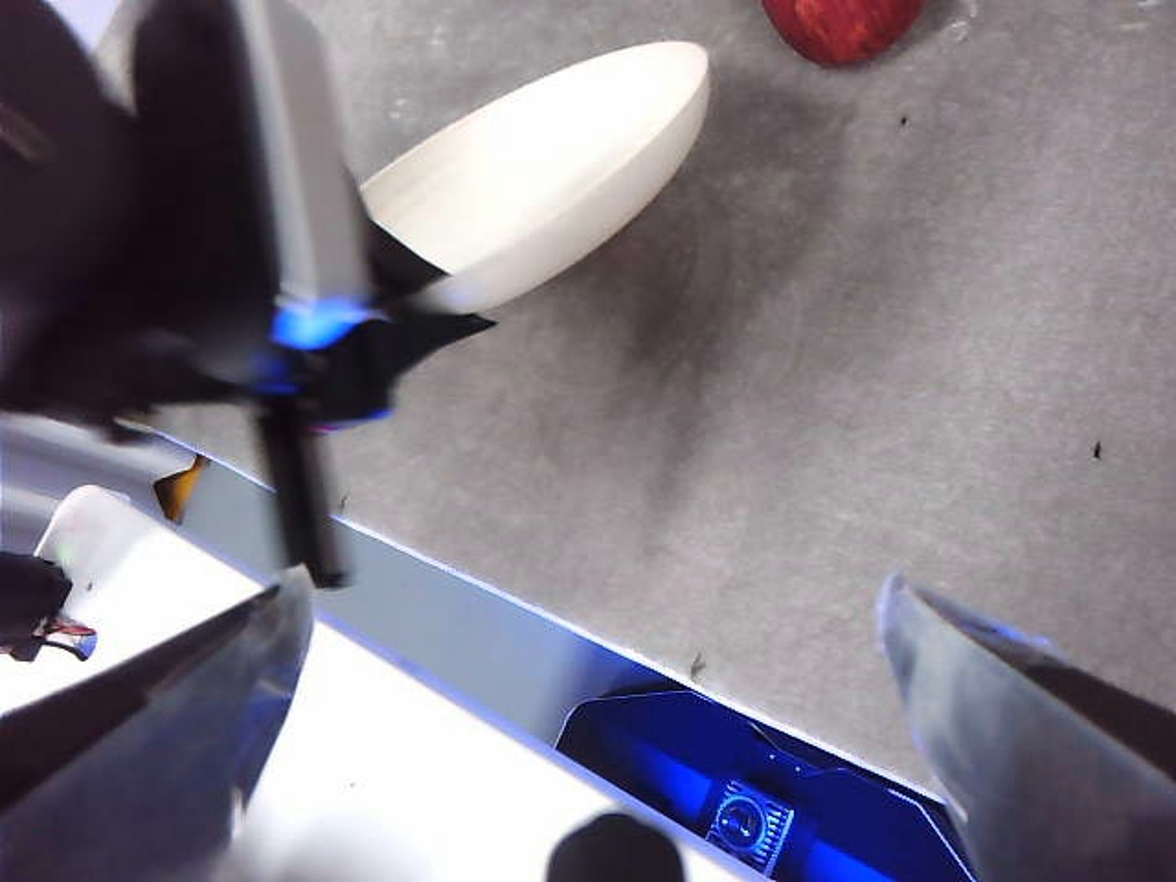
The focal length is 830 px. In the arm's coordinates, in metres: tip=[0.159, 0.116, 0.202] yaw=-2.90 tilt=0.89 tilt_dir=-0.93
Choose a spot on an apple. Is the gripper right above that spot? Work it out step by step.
Apple: at (831, 32)
Spot straight below the gripper: (837, 720)
Gap right in the picture ≈ 0.036 m
Gap up in the picture ≈ 0.264 m
Picture right, in the arm's axes = (cos(yaw), sin(yaw)) = (cos(-2.90), sin(-2.90)) = (-0.971, -0.239)
Picture up, in the arm's axes = (-sin(yaw), cos(yaw)) = (0.239, -0.971)
Move = gap right × picture right + gap up × picture up = 0.036 × (-0.971, -0.239) + 0.264 × (0.239, -0.971) = (0.028, -0.265) m
Goal = tip + move = (0.159, 0.116) + (0.028, -0.265) = (0.187, -0.149) m
Length of the move = √(0.028² + (-0.265)²) = 0.266 m
Lined up (within 0.02 m)? 0.266 ≥ 0.02, so no
